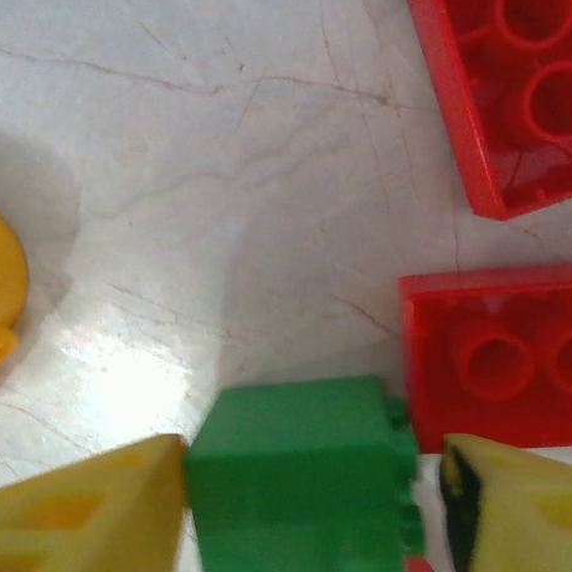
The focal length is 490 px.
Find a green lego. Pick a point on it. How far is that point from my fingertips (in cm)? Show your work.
Where the fingertips would meet: at (313, 459), depth ≈ 9.3 cm
Green lego: at (302, 469), depth ≈ 8.6 cm
Forward = object depth - fingertip depth = 8.6 - 9.3 = -0.7 cm
Right of the fingertips ≈ -0.2 cm
Down from the fingertips ≈ -0.1 cm
Straight-line distance = √(forward² + right² + down²) = √((-0.7)² + (-0.2)² + (-0.1)²) = 0.7 cm
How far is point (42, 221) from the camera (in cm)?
11.4
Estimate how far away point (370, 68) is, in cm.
10.3
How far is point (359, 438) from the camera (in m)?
0.09
